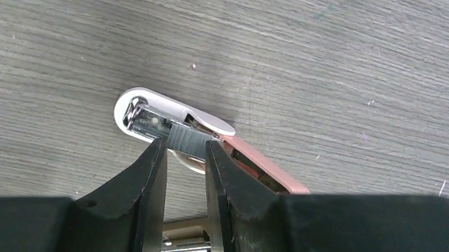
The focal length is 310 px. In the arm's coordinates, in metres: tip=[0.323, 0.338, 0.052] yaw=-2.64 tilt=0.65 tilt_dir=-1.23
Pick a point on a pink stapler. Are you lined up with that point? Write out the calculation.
Pink stapler: pixel (148, 116)
Going straight down, the gripper lands at: (183, 136)
Offset right in the image ~ -0.018 m
Offset up in the image ~ 0.010 m
Image right, in the arm's axes = (cos(yaw), sin(yaw)) = (cos(-2.64), sin(-2.64)) = (-0.877, -0.481)
Image up, in the arm's axes = (-sin(yaw), cos(yaw)) = (0.481, -0.877)
Move = offset right * image right + offset up * image up = -0.018 * (-0.877, -0.481) + 0.010 * (0.481, -0.877) = (0.021, 0.000) m
New position = tip + move = (0.323, 0.338) + (0.021, 0.000) = (0.344, 0.338) m
Distance to move = sqrt(0.021**2 + 0.000**2) = 0.021 m
Lined up (within 0.02 m)? 0.021 >= 0.02, so no
